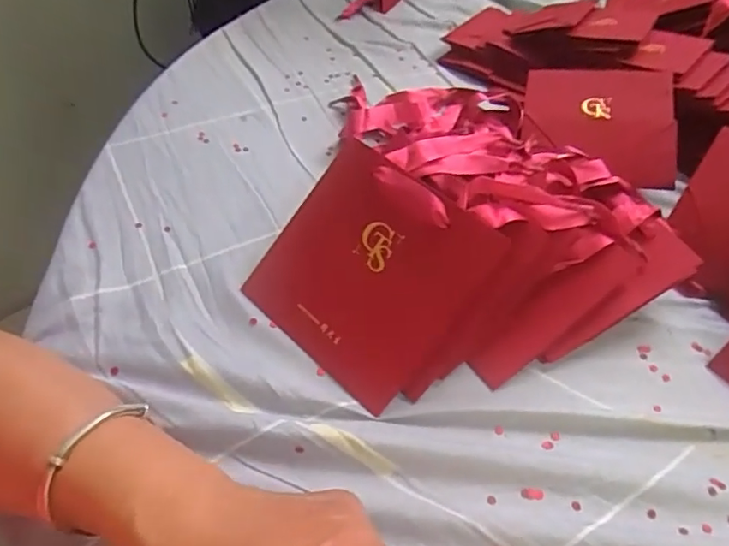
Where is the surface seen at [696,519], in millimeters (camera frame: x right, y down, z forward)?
(196, 146, 322)

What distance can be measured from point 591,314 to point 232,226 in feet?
0.924

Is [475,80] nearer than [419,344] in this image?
No

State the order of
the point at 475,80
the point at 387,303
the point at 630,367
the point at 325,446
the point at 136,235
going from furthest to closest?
the point at 475,80
the point at 136,235
the point at 630,367
the point at 387,303
the point at 325,446

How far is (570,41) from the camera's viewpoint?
61.4cm

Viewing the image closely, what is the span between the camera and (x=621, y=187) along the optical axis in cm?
43.3

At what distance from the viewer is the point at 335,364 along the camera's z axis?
364 mm

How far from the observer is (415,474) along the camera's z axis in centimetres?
32.3

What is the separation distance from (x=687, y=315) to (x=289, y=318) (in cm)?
31.1

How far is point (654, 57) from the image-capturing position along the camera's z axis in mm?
601

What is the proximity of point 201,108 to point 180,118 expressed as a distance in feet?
0.084

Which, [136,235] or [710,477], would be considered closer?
[710,477]

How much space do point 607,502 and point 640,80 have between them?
0.437 m

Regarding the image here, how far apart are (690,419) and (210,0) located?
1.154 meters

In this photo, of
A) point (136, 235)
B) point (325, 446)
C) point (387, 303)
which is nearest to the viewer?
point (325, 446)

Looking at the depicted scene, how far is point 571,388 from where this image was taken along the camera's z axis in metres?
0.377

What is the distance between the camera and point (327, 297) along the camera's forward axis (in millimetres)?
373

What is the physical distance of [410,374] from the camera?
355 millimetres

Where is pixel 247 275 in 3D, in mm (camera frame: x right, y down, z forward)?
(-86, 2, 407)

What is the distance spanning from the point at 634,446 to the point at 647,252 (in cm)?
14.2

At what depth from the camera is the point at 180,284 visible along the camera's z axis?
1.330ft

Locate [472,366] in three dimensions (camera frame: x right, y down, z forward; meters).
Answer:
(0.072, 0.063, 0.367)

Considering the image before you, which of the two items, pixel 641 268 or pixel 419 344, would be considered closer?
pixel 419 344
